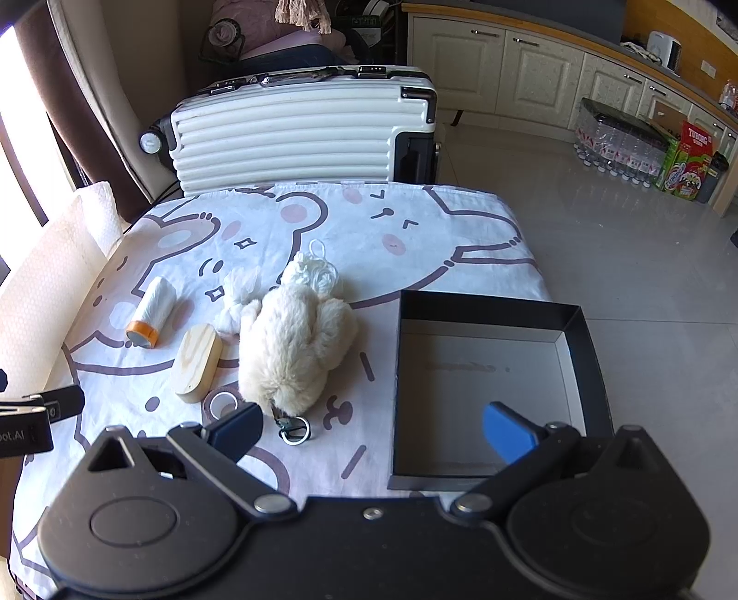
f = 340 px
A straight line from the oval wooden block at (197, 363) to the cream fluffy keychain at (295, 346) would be 0.131 m long.
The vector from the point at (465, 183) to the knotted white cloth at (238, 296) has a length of 0.784 m.
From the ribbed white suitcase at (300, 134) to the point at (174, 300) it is 0.331 m.
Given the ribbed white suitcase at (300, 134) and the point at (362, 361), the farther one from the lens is the ribbed white suitcase at (300, 134).
